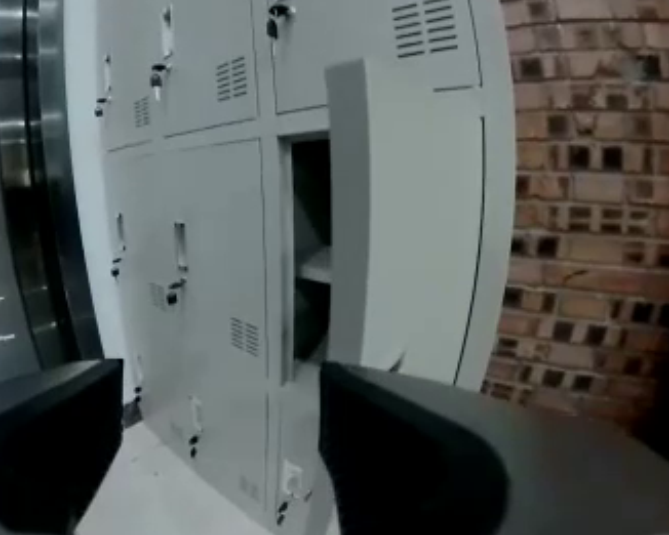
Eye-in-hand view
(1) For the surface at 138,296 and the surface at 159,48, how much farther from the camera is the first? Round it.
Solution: 27 cm, approximately.
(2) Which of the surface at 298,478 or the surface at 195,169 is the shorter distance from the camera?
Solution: I'd say the surface at 195,169.
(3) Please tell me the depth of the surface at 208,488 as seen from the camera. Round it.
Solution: That's 78 cm.
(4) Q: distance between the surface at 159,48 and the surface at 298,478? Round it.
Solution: 92 cm
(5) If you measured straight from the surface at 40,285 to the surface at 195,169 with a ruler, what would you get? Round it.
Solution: It comes to 75 cm.
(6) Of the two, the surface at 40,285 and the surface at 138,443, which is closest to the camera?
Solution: The closer one is the surface at 40,285.
